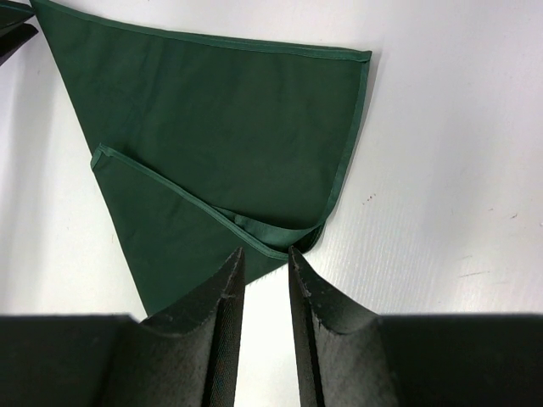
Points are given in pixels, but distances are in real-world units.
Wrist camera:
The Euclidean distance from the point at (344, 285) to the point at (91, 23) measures 43.2 cm.
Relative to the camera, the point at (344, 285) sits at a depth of 29.6 cm.
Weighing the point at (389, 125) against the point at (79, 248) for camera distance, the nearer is the point at (389, 125).
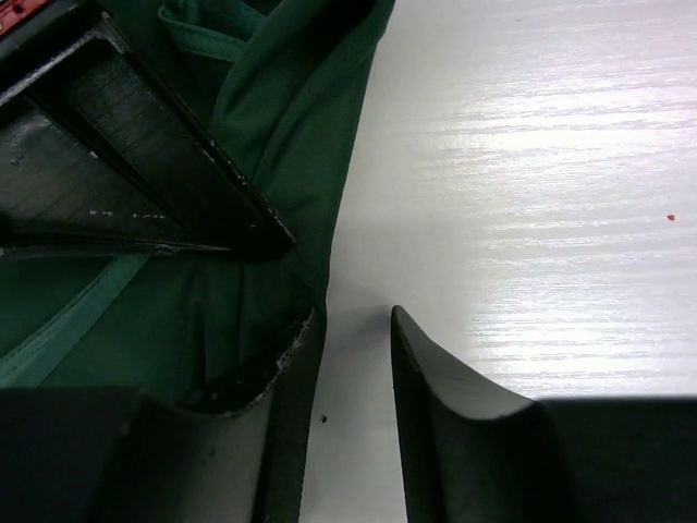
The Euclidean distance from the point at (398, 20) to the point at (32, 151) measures 11.3 cm.
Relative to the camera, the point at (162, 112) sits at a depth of 11.0 cm.
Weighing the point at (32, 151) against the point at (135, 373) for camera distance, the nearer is the point at (32, 151).
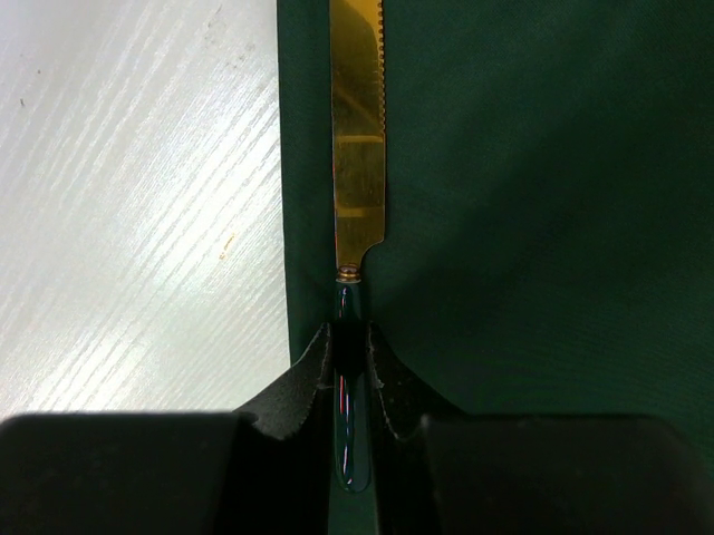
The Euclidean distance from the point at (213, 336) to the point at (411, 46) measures 11.9 cm.
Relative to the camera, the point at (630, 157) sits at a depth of 12.9 cm.
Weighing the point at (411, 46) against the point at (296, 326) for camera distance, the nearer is the point at (411, 46).
